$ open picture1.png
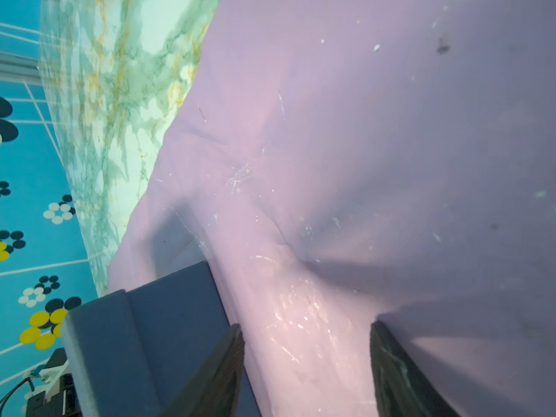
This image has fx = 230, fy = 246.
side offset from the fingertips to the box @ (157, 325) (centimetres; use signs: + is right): -9
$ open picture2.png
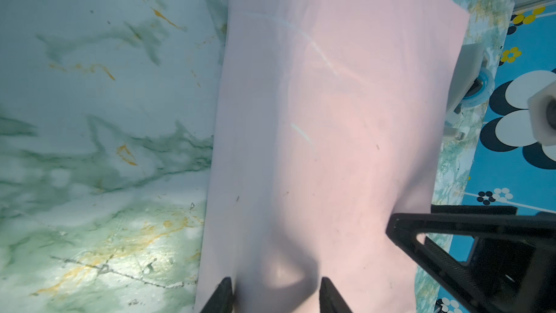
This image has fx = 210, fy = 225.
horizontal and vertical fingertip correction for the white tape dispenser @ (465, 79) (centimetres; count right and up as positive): [+24, +7]
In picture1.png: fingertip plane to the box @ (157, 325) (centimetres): 3
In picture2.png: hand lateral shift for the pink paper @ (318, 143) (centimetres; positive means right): +2
